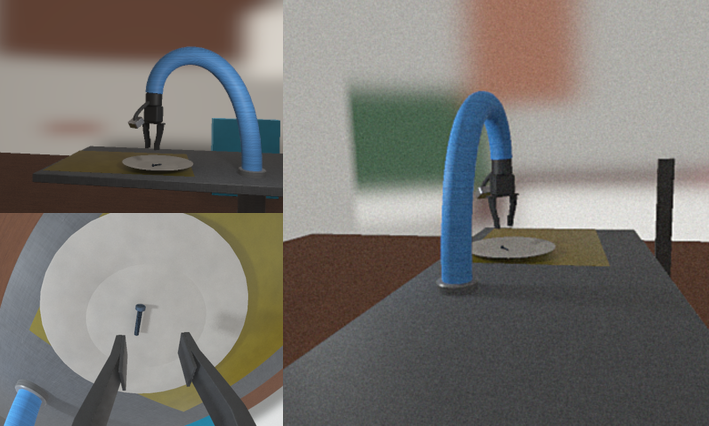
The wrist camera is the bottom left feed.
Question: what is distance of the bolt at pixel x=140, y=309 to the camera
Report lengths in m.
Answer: Approx. 0.165 metres.

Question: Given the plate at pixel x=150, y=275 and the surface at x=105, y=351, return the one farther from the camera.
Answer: The surface at x=105, y=351.

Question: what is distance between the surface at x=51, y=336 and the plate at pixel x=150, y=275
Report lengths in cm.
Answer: Approx. 14.7 centimetres.

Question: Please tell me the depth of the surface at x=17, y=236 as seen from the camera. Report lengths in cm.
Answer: Approx. 80.4 centimetres.

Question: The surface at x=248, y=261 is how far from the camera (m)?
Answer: Approx. 0.152 metres.

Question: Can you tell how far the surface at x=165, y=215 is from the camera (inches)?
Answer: Approx. 4.5 inches.

